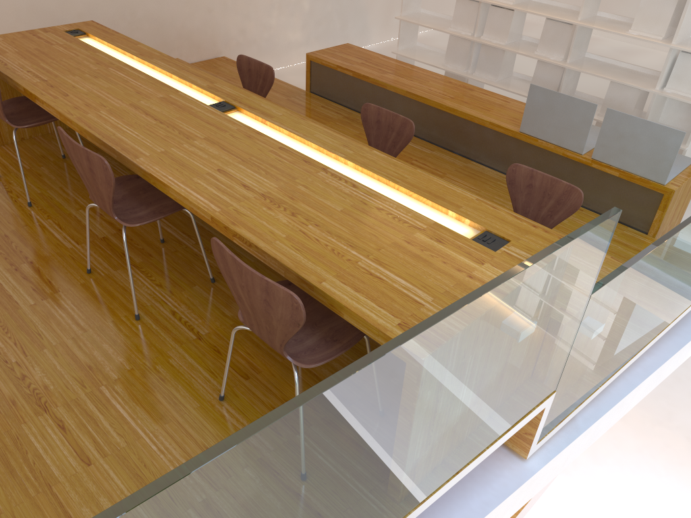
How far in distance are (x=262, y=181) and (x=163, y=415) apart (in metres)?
0.87

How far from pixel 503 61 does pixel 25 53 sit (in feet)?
12.5

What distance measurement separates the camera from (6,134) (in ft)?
11.6

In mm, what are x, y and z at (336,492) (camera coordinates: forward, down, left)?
(1362, 531, 21)

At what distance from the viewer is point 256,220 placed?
6.24ft

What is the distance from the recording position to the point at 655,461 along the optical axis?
5121 mm

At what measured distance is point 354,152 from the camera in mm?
2332

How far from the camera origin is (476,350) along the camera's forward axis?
151 centimetres

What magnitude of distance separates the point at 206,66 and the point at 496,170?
3.12 meters

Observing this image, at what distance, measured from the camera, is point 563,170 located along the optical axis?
155 inches

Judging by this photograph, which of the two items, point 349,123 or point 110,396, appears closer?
point 110,396

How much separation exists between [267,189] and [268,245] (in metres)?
0.34

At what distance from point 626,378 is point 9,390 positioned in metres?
2.67

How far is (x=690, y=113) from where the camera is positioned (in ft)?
15.0

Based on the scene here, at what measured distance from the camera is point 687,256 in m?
2.56

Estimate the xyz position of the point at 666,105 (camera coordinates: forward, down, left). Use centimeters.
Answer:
(468, -120, -251)

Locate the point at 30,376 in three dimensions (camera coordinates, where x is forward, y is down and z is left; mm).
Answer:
(2120, 415, 1118)

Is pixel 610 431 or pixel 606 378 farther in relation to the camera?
pixel 610 431

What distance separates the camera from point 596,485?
4.90 meters

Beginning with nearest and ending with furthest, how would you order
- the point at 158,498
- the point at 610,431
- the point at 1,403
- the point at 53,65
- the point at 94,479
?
the point at 158,498 < the point at 94,479 < the point at 1,403 < the point at 53,65 < the point at 610,431

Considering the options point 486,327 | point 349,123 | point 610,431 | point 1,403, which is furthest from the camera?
point 610,431

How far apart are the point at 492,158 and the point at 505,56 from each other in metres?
1.49

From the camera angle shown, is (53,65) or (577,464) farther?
(577,464)
